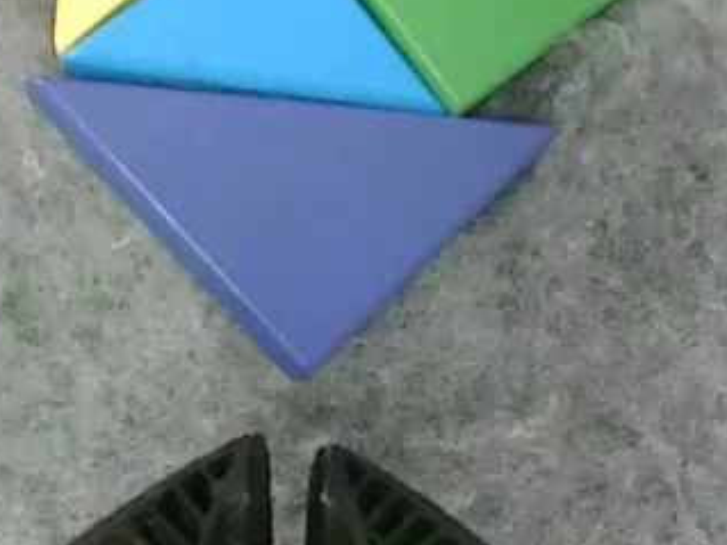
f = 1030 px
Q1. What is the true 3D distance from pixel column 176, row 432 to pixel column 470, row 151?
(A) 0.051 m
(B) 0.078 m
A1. A

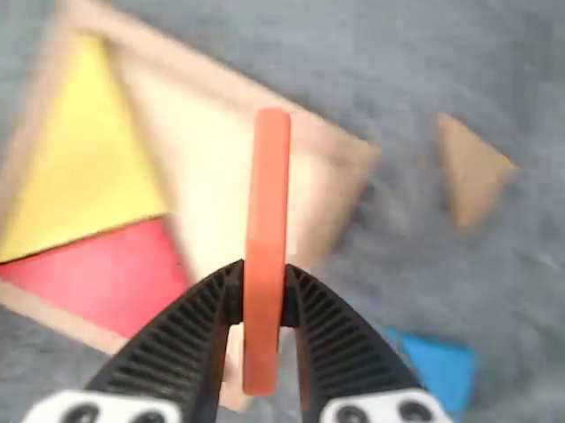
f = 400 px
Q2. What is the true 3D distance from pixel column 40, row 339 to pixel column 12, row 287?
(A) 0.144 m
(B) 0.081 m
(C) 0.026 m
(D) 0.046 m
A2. C

